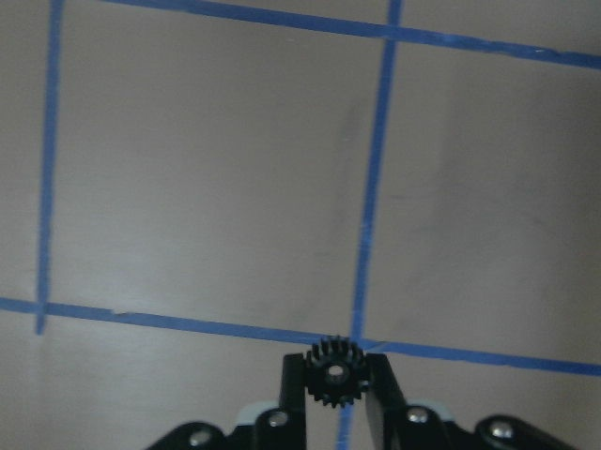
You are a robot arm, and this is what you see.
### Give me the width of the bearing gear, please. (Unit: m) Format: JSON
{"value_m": 0.021}

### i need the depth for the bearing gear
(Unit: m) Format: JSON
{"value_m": 0.146}

